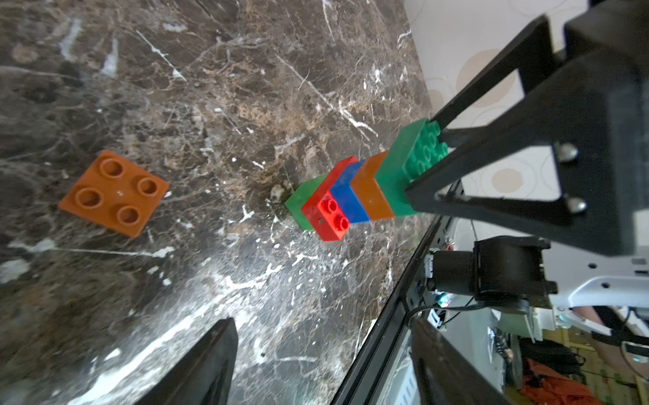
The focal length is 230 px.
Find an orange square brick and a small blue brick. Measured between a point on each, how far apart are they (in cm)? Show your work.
Orange square brick: pixel (366, 187), depth ≈ 14.4 cm
Small blue brick: pixel (341, 190), depth ≈ 15.7 cm
Difference across the image ≈ 1.5 cm
Depth difference = 15.7 − 14.4 = 1.3 cm
Distance = √(difference across the image² + depth difference²) = √(1.5² + 1.3²) = 2.0 cm
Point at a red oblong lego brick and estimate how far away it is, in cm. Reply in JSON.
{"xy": [321, 210], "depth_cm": 15.9}
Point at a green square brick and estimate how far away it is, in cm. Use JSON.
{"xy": [307, 186], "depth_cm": 20.6}
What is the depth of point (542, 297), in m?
0.256
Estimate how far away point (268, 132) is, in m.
0.204
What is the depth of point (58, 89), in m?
0.118
